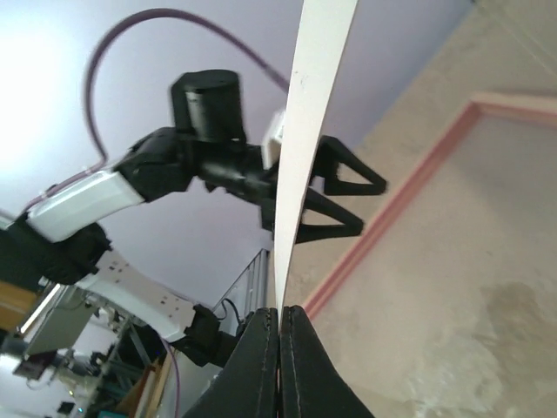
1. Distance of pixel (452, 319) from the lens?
It's roughly 12.7 inches from the lens.
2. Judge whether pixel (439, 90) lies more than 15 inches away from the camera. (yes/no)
yes
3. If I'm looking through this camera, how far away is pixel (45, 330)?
Roughly 40.7 inches from the viewpoint.
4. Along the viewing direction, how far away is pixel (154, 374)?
About 54.7 inches.
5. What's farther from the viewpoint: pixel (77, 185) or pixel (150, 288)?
The more distant is pixel (150, 288).
